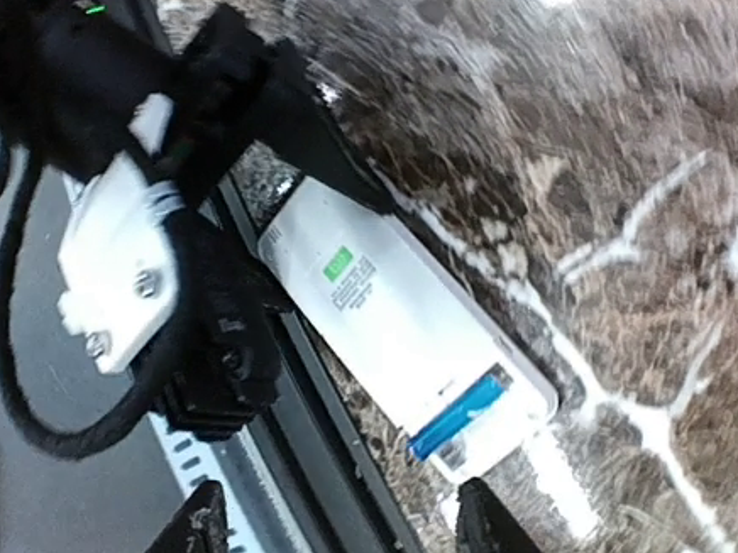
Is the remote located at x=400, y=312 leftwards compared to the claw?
No
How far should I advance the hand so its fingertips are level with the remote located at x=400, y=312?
Approximately 0.119 m
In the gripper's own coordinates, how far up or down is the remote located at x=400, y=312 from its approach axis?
Down 0.041 m
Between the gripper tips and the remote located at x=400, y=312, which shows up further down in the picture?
The gripper tips
